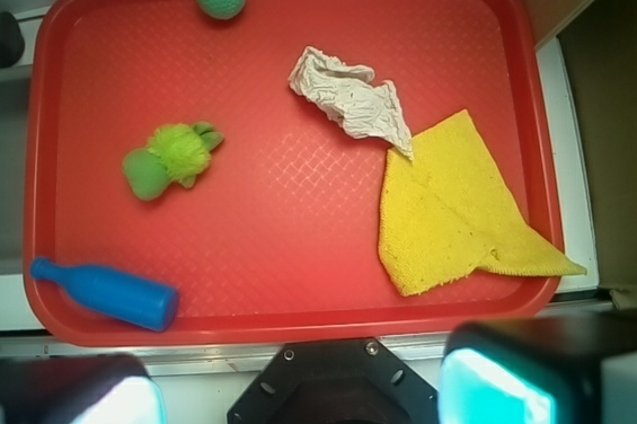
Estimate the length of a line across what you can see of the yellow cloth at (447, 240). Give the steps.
Physical span ≈ 13.3 cm
Edge pixels: (392, 282), (511, 193)
Apparent span = √((511 − 392)² + (282 − 193)²) = 149 px
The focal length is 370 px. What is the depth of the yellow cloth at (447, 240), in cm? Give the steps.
Depth = focal length × physical span ÷ apparent span = 370 × 13.3 ÷ 149 = 33.0 cm
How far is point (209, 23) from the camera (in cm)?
33.8
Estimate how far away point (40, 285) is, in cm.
30.2
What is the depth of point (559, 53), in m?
0.332
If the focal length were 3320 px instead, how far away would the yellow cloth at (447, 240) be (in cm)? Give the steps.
Depth = focal length × physical span ÷ apparent span = 3320 × 13.3 ÷ 149 = 296.3 cm
